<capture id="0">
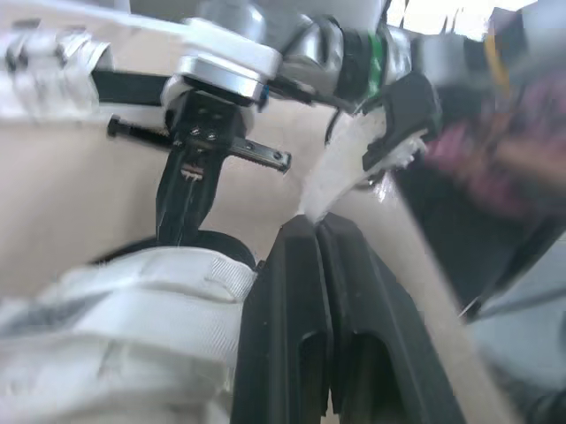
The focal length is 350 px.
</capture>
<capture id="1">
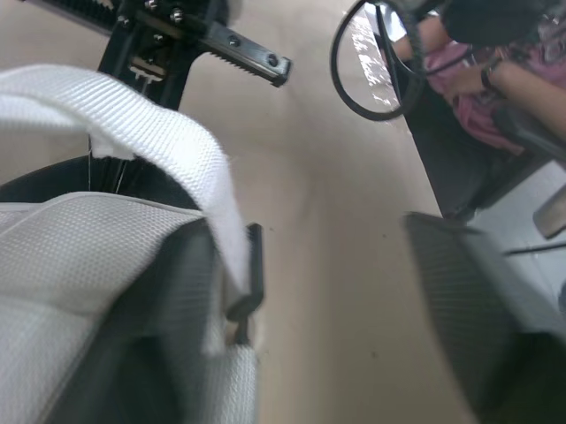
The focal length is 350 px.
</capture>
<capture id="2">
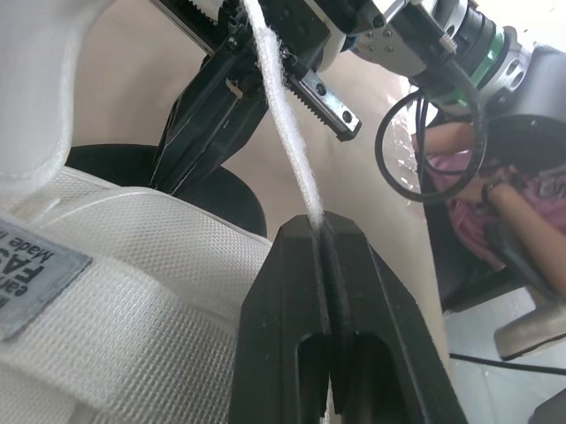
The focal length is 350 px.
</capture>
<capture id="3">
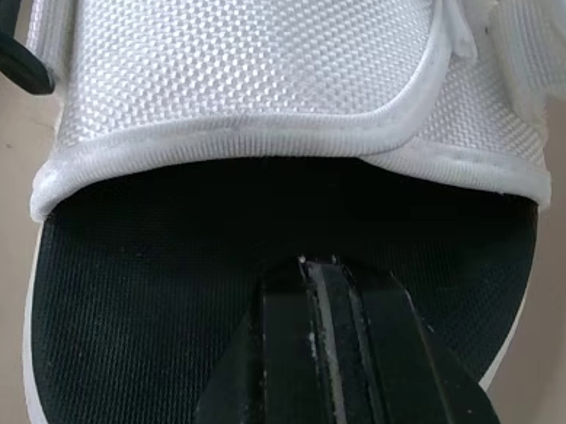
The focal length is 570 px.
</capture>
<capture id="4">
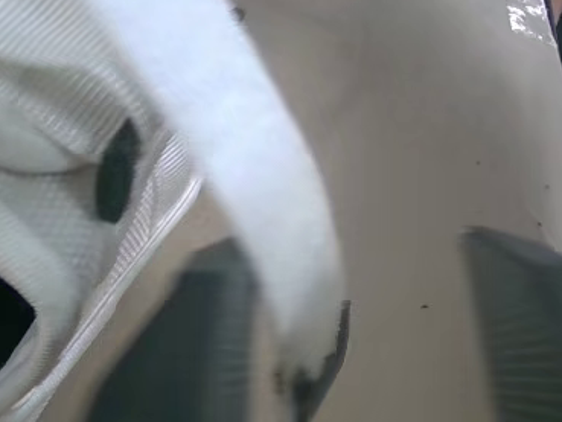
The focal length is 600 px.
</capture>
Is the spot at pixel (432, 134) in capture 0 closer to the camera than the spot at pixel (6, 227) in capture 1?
yes
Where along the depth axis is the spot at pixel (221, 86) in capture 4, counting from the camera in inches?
3 inches
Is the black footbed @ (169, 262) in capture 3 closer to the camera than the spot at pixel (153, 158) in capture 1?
no
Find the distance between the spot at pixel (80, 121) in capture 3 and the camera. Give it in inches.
4 inches
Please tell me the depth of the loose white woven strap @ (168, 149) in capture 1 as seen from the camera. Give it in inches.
3 inches
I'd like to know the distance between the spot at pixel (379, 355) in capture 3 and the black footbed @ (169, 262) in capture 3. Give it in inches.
2 inches
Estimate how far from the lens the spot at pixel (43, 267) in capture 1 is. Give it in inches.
4 inches
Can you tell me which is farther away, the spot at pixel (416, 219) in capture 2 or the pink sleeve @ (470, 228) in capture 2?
the pink sleeve @ (470, 228) in capture 2
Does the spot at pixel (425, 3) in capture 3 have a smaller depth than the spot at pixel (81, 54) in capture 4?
no
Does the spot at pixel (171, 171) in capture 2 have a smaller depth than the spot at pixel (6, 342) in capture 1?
no
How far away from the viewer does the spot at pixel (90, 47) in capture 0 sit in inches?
13 inches
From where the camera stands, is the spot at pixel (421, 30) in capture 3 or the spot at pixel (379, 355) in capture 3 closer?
the spot at pixel (379, 355) in capture 3
